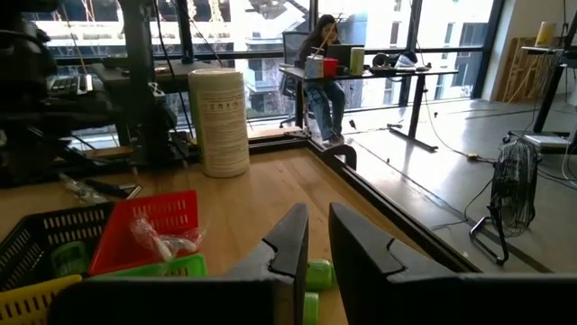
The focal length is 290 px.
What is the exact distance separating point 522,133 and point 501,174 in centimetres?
238.6

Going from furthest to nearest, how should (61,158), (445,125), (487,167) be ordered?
(445,125), (487,167), (61,158)

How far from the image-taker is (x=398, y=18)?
369.4 centimetres

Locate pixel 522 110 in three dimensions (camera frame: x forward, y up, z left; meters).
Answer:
(4.301, 0.772, -3.396)

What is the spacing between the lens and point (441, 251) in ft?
1.292

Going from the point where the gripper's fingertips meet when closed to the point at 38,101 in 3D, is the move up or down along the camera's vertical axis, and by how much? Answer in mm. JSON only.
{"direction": "up", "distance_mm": 87}

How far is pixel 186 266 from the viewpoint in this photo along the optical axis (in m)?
0.321

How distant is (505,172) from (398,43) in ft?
9.087

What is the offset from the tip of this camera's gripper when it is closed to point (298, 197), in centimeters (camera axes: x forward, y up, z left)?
(44.3, -4.7, 0.2)

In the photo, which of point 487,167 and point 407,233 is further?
point 487,167

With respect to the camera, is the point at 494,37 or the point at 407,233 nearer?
the point at 407,233

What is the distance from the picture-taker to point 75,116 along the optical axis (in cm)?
35.0

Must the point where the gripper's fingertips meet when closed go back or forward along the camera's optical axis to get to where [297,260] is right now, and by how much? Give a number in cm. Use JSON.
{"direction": "back", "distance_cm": 4.4}

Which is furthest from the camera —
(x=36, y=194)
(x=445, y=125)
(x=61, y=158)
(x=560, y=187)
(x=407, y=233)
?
(x=445, y=125)

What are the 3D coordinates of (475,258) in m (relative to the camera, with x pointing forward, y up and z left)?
(1.566, -0.521, -0.980)

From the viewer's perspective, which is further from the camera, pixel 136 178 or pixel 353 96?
pixel 353 96

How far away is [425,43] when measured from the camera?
3.985m

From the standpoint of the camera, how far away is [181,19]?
1455mm

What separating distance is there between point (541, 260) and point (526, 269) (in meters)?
0.144

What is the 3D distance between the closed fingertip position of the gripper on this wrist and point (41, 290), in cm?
33.1

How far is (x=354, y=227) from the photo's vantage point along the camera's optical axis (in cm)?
8.1

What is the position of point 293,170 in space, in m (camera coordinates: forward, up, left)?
(0.659, -0.017, 0.002)

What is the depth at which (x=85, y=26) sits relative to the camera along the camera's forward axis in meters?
2.638

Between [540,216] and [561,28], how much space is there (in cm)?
229.1

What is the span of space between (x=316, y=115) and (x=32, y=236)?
283.0cm

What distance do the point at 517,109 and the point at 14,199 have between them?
217.15 inches

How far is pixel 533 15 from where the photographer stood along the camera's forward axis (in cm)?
390.1
